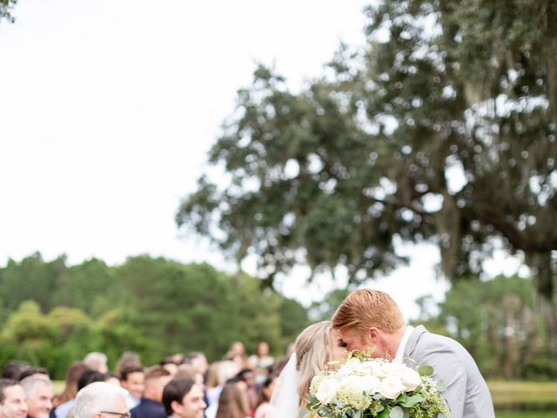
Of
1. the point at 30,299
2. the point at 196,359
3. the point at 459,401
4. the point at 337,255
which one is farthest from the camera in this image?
the point at 30,299

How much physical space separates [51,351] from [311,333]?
49.8 m

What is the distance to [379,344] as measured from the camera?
3.85m

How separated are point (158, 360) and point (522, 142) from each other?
47.0 metres

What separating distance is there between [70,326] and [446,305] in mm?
28117

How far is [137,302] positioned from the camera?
6381cm

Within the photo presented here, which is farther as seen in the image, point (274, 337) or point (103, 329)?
point (274, 337)

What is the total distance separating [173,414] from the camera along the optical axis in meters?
5.82

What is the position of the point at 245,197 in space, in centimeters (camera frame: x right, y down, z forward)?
(-77, -28, 1922)

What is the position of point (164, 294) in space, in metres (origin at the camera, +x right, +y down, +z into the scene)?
(-9.01, 6.75, 64.12)

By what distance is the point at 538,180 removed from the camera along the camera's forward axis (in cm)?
1655

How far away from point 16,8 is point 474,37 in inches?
306

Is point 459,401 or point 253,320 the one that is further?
point 253,320

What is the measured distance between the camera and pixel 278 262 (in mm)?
19359

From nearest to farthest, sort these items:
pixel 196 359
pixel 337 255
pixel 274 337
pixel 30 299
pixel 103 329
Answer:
pixel 196 359
pixel 337 255
pixel 30 299
pixel 103 329
pixel 274 337

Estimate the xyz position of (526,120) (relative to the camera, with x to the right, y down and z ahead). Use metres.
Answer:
(4.60, -1.64, 15.13)

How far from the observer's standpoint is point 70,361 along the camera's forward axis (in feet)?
173

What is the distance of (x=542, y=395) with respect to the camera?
128 ft

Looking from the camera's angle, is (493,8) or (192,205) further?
(192,205)

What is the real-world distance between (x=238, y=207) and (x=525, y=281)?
52046mm

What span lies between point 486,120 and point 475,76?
225 cm

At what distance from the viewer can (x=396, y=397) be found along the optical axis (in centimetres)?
351

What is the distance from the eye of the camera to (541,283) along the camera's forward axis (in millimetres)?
17688
